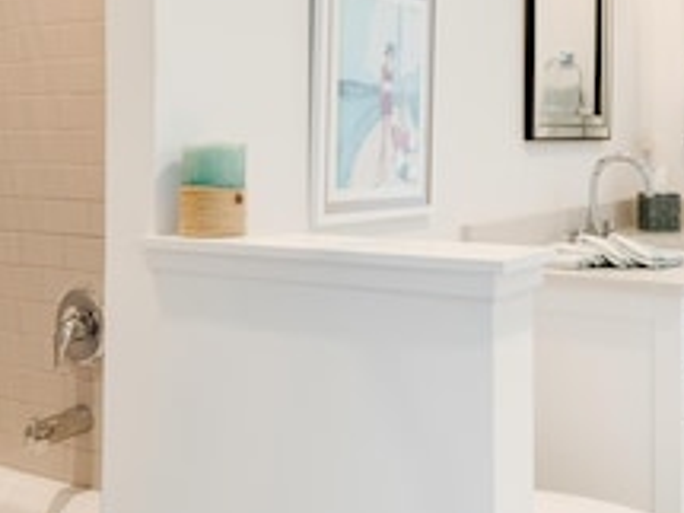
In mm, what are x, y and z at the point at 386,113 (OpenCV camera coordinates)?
(102, -305, 1994)

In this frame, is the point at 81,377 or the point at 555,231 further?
the point at 555,231

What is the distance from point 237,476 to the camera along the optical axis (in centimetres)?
143

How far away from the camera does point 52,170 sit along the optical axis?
7.27ft

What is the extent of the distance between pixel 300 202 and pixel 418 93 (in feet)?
1.56

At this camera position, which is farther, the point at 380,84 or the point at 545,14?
the point at 545,14

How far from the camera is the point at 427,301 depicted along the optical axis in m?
1.21

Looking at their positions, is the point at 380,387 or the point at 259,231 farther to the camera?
the point at 259,231

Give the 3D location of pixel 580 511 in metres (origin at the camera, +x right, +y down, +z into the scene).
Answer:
(0.47, 0.50, 1.82)

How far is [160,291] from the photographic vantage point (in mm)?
1514

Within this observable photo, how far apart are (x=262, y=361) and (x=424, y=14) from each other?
106cm

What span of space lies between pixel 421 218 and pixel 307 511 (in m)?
0.95

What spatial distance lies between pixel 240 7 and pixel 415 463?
85 cm

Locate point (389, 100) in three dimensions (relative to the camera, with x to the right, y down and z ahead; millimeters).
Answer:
(109, -334, 2003)

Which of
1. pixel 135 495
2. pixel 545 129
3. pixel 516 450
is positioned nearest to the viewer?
pixel 516 450

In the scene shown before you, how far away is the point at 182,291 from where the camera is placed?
148cm

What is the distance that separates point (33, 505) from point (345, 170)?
3.42 feet

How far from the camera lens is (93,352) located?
204 centimetres

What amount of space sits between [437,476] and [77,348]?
104cm

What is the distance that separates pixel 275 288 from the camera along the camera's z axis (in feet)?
4.49

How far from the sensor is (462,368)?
1191 millimetres

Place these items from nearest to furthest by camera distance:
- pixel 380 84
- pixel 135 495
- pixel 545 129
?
pixel 135 495, pixel 380 84, pixel 545 129

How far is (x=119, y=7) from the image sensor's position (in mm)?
1524
